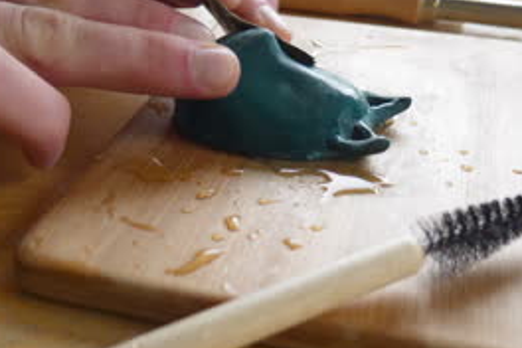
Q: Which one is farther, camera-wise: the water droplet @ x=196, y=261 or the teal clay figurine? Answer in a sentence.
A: The teal clay figurine lies farther out.
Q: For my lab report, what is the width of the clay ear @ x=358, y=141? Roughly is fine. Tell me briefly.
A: The clay ear @ x=358, y=141: about 1cm.
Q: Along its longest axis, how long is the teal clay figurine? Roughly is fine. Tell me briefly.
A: Around 8cm long.
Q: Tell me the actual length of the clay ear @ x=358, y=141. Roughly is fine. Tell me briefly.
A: 2cm or so.
